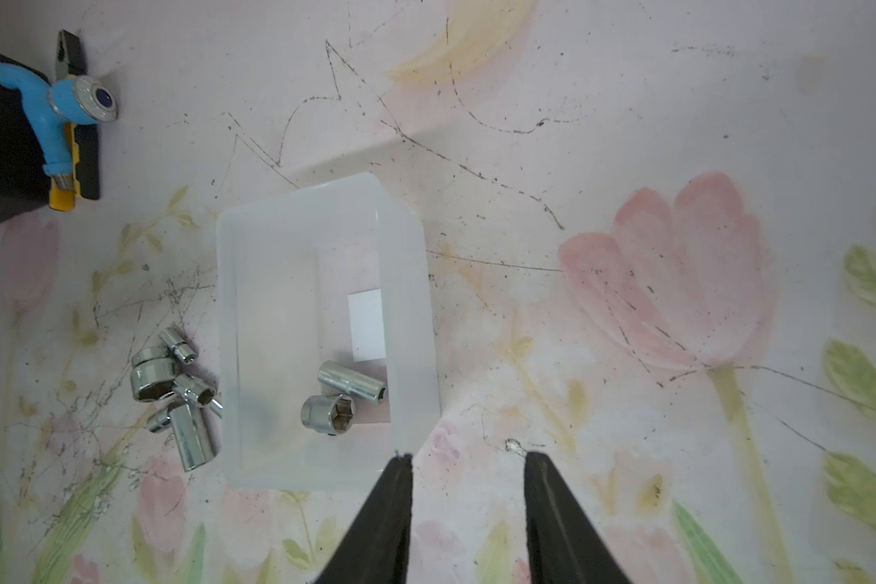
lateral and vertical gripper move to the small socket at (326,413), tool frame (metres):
left 0.091, down 0.093
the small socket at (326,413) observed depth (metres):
0.232
